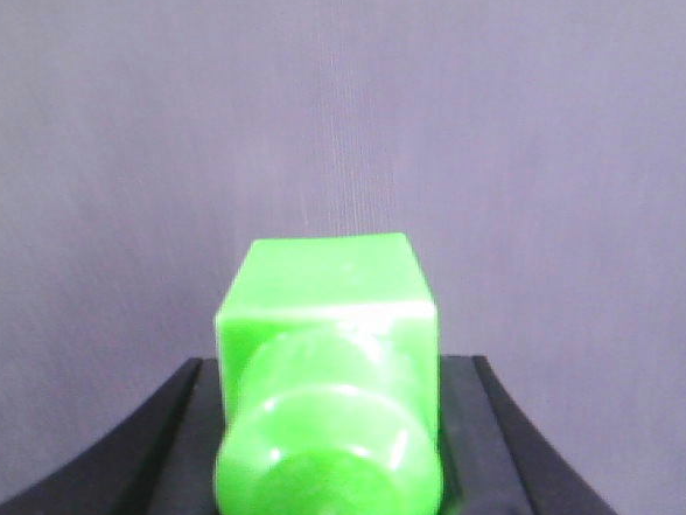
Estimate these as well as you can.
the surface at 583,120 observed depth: 356 millimeters.
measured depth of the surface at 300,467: 83 millimeters.
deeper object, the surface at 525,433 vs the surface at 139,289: The surface at 139,289.
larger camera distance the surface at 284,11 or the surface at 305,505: The surface at 284,11.
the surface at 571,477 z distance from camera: 84 millimeters.
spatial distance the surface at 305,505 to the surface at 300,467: 6 millimeters.
